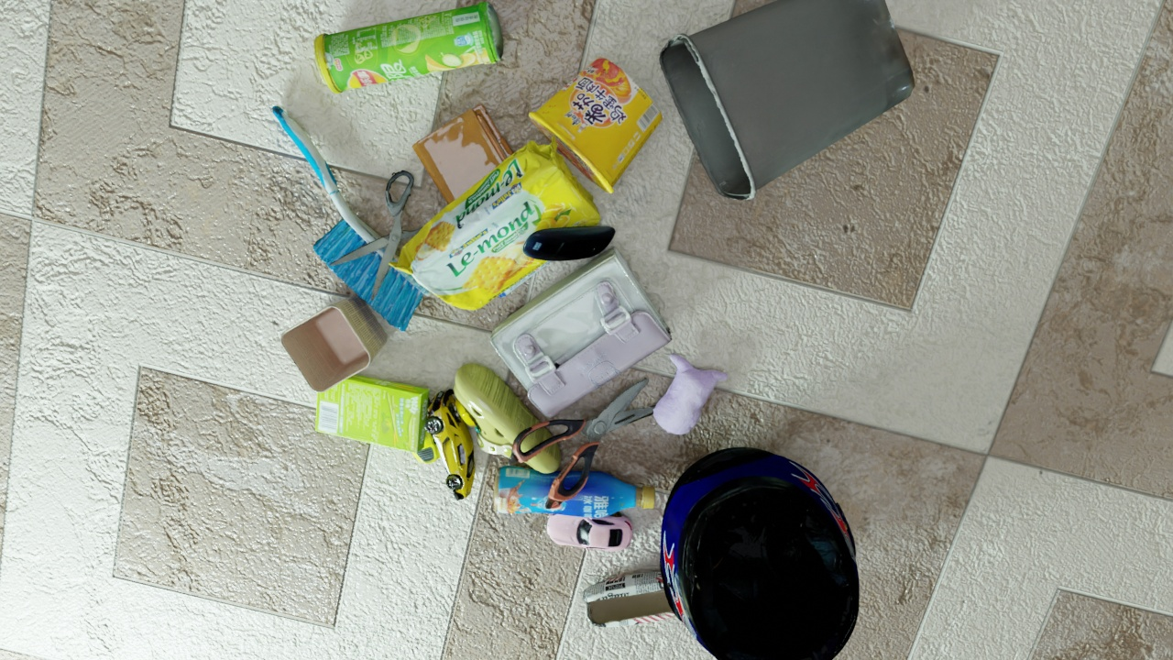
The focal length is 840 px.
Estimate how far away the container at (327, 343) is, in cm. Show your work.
Endpoints: (298, 369), (380, 320)
Physical size ≈ 12.3 cm
Apparent size = √((380 − 298)² + (369 − 320)²) = 96 px
Depth = focal length × physical size / apparent size = 840 × 12.3 / 96 = 107.6 cm
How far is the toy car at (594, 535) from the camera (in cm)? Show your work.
Endpoints: (547, 533), (632, 532)
Physical size ≈ 12.1 cm
Apparent size = √((632 − 547)² + (533 − 532)²) = 85 px
Depth = focal length × physical size / apparent size = 840 × 12.1 / 85 = 119.6 cm
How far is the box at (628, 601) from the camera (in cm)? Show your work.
Endpoints: (587, 612), (665, 594)
Physical size ≈ 11.4 cm
Apparent size = √((665 − 587)² + (612 − 594)²) = 80 px
Depth = focal length × physical size / apparent size = 840 × 11.4 / 80 = 119.7 cm
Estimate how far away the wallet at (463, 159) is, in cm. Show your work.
Endpoints: (429, 174), (498, 129)
Physical size ≈ 10.5 cm
Apparent size = √((498 − 429)² + (174 − 129)²) = 82 px
Depth = focal length × physical size / apparent size = 840 × 10.5 / 82 = 107.6 cm
